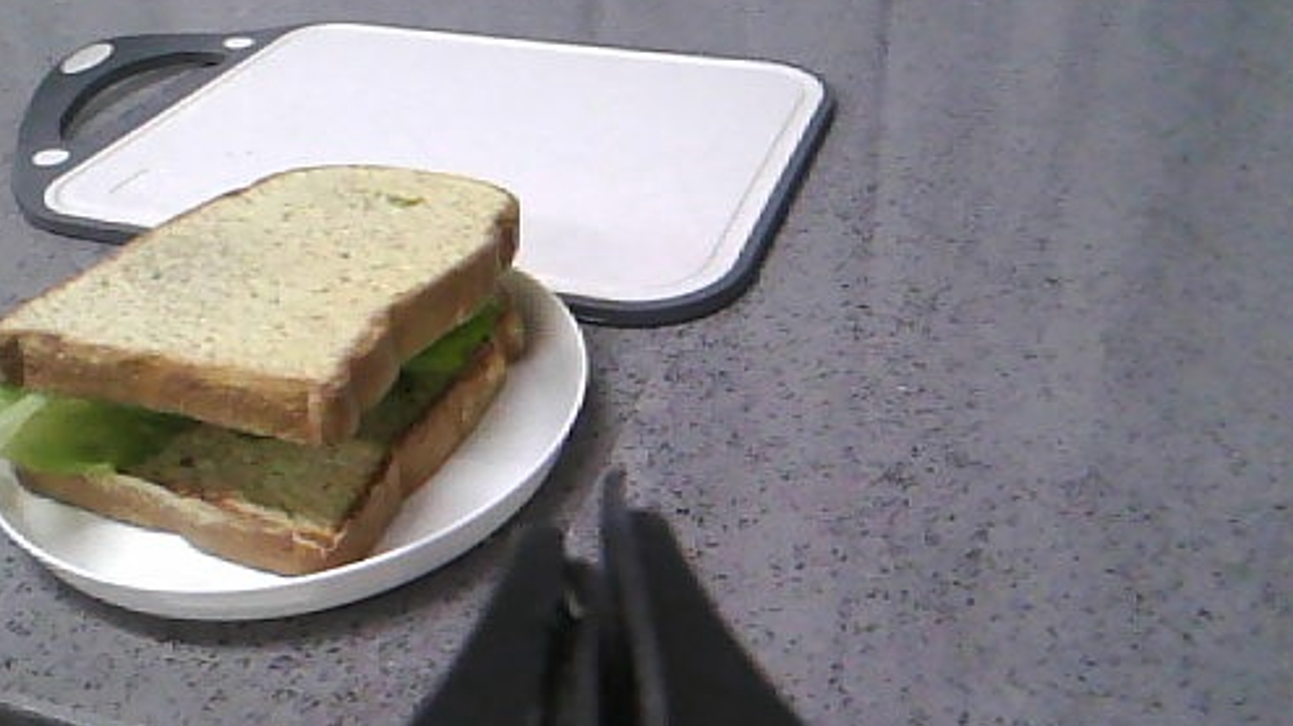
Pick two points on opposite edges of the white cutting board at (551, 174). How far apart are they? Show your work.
Real size ≈ 30.7 cm
Edge pixels: (126, 135), (784, 196)
Size in pixels = √((784 - 126)² + (196 - 135)²) = 661 px
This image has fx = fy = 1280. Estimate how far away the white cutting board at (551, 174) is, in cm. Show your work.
Depth = focal length · real size / size in pixels = 1280 · 30.7 / 661 = 59.4 cm
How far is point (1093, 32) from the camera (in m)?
0.685
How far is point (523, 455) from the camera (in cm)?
38.4
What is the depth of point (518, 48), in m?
0.683
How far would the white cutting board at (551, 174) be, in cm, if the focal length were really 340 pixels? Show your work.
Depth = focal length · real size / size in pixels = 340 · 30.7 / 661 = 15.8 cm
